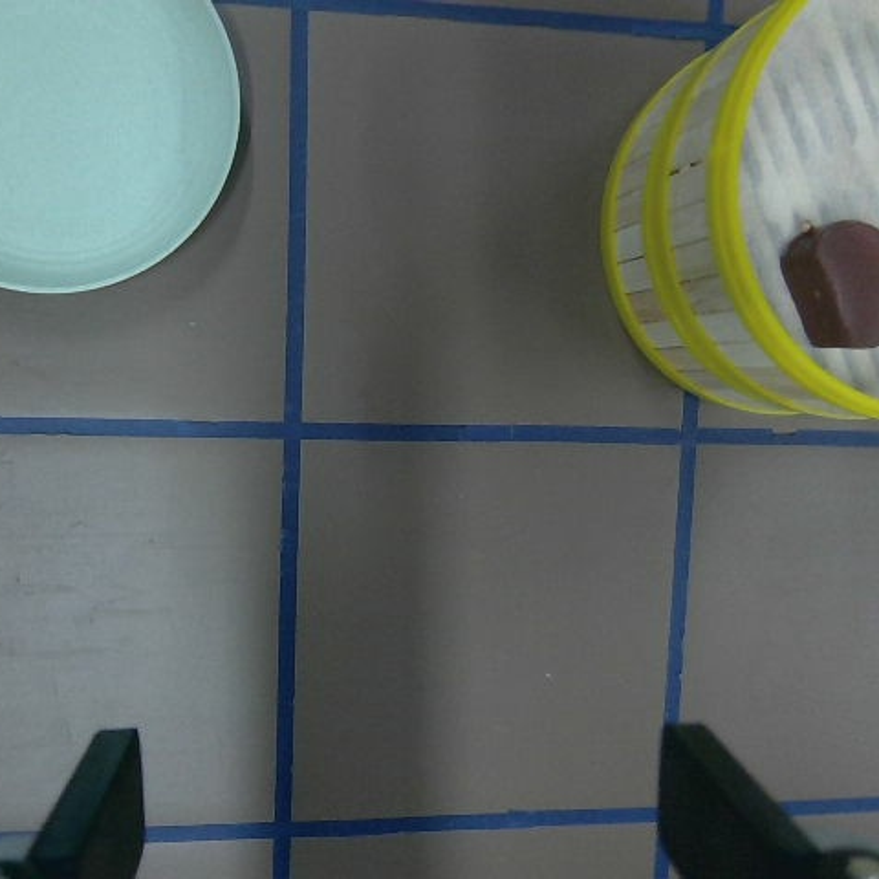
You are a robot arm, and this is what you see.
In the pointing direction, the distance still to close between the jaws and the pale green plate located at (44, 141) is 32 cm.
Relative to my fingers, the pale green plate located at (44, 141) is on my left.
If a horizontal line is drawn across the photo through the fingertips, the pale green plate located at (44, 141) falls above it.
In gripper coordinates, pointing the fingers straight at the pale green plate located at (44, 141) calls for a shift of 17 cm to the left and 19 cm up.
